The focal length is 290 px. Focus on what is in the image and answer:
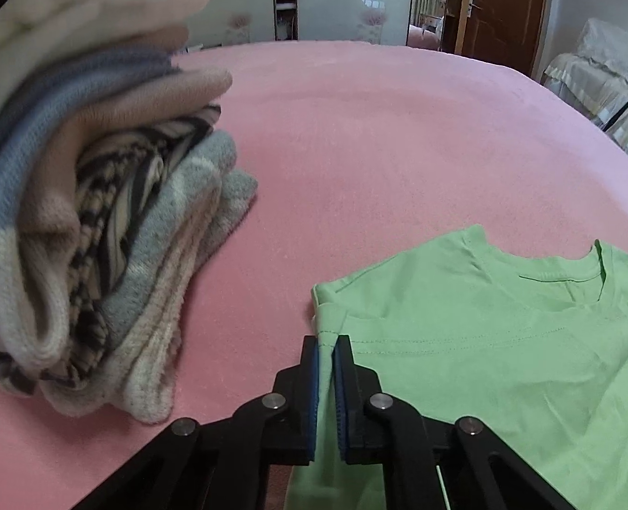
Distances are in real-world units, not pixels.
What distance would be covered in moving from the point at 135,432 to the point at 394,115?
43.3 centimetres

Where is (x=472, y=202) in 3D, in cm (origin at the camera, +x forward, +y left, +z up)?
(23.0, -14.1, 4.9)

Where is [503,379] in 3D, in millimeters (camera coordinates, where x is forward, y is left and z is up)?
(120, -102, -65)

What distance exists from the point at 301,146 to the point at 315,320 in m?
0.209

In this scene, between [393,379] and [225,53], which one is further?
[225,53]

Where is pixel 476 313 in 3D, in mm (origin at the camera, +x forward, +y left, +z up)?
(150, -97, -33)

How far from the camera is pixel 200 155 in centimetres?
16.2

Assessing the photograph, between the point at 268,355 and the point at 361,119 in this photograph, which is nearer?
the point at 268,355

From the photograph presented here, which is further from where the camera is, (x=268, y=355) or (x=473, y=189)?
(x=473, y=189)

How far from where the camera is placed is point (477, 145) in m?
0.308

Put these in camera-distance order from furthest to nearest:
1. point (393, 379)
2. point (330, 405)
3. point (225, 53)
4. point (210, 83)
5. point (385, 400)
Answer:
1. point (225, 53)
2. point (210, 83)
3. point (393, 379)
4. point (330, 405)
5. point (385, 400)

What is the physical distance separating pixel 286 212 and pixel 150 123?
0.126m

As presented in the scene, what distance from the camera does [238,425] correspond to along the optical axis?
0.063 m

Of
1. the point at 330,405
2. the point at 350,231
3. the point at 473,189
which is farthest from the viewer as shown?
the point at 473,189

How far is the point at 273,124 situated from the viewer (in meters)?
0.336

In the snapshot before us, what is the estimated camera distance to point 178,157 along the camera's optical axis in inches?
6.14

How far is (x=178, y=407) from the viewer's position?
0.453 ft

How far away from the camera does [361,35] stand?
1.395 metres

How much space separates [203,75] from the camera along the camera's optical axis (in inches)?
5.66

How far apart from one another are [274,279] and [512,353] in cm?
15.6

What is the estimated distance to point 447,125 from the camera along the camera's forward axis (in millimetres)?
343

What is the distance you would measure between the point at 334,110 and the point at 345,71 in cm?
26.9

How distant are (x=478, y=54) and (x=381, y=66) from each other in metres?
2.160
